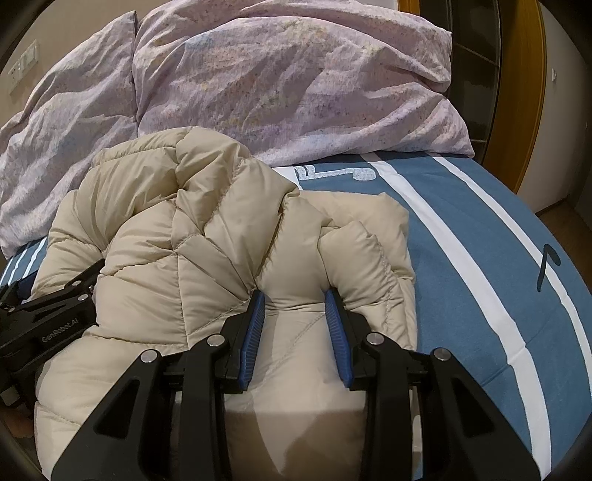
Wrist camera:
If I'm looking through this camera, how far away is point (323, 213) in inches? -> 4.9 inches.
Straight-line distance, the jacket at (166, 265) to the blue sheet at (481, 259) in inches? -> 9.7 inches.
What's nearer the camera in this picture, the jacket at (166, 265) or the blue sheet at (481, 259)? -> The jacket.
Tell me whether point (299, 247) is closer to the camera than point (221, 392). (Y/N) -> N.
